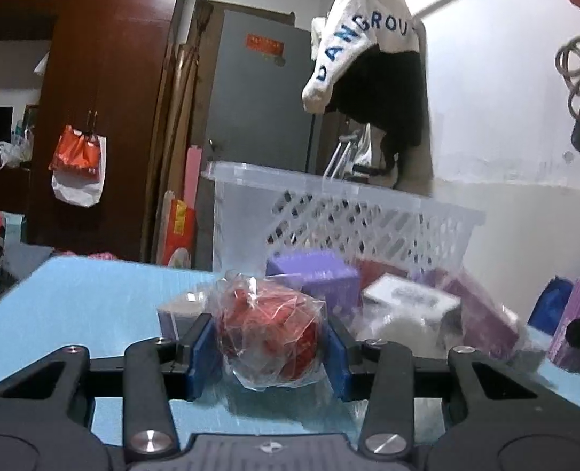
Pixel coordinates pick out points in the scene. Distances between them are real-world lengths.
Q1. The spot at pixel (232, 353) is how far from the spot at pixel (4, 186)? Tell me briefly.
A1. My estimate is 2.63 m.

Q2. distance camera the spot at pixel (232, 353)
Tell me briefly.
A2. Its depth is about 0.13 m.

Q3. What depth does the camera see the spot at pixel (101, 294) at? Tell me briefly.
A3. The camera is 0.33 m from the spot at pixel (101, 294).

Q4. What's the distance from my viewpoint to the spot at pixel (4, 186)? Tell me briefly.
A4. Its depth is about 2.03 m.

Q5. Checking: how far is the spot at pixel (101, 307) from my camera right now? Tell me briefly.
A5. Somewhere near 0.30 m.

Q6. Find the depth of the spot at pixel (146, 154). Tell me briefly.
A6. The camera is 2.23 m from the spot at pixel (146, 154).

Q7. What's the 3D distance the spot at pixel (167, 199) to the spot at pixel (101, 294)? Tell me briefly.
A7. About 2.28 m apart.

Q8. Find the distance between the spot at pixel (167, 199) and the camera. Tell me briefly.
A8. 2.49 m or so.

